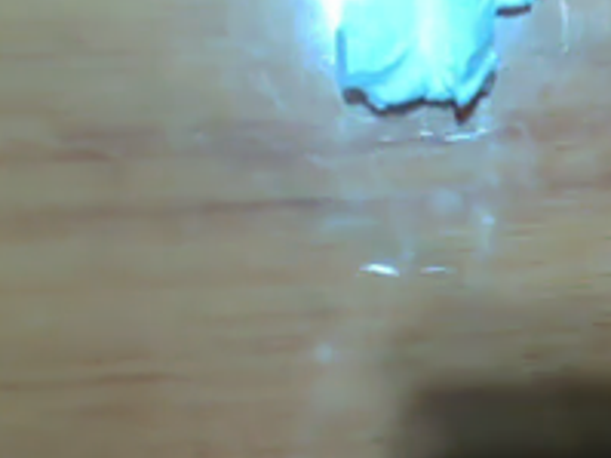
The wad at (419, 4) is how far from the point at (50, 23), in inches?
3.8 in.

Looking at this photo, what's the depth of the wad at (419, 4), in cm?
35.7 cm.

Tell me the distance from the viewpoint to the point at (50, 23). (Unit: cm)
37.3 cm.

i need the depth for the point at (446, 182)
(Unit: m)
0.366 m.

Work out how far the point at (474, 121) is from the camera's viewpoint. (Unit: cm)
36.5 cm.

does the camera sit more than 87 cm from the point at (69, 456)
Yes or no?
No.

